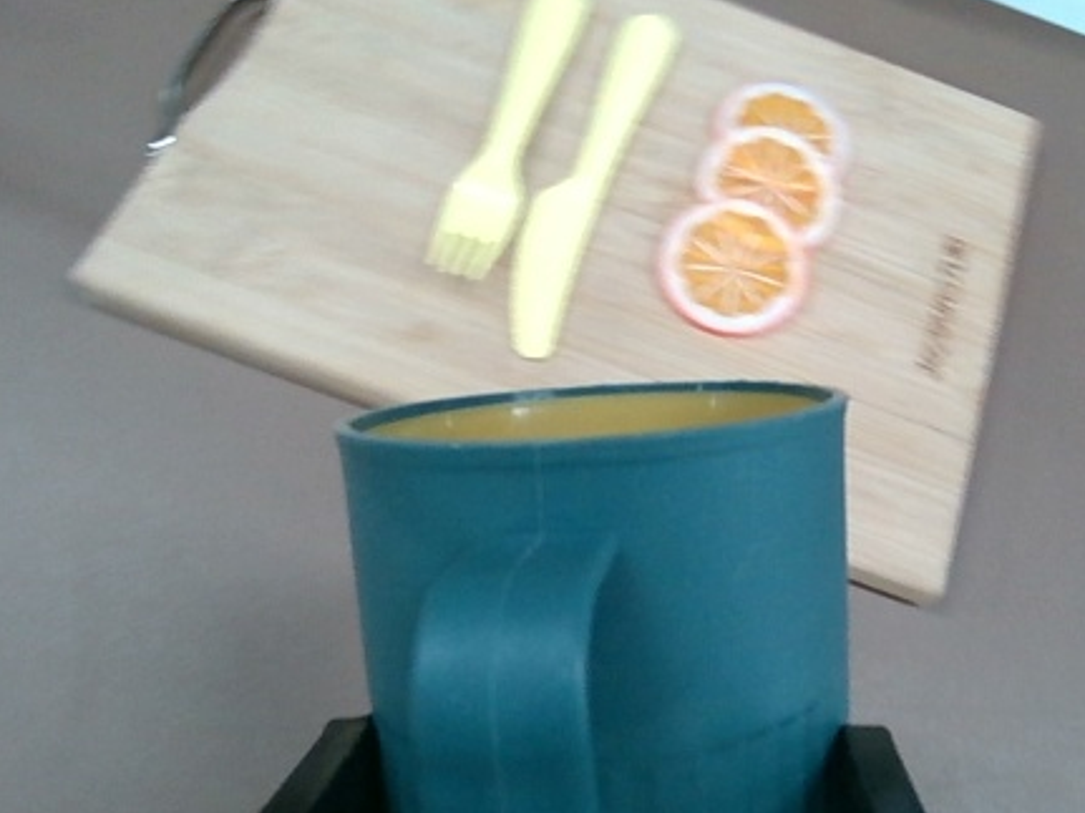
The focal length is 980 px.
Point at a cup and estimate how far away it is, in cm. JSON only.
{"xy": [602, 570], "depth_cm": 10.9}
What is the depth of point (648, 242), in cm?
38.2
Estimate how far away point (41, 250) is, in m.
0.356
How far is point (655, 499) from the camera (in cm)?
11.4
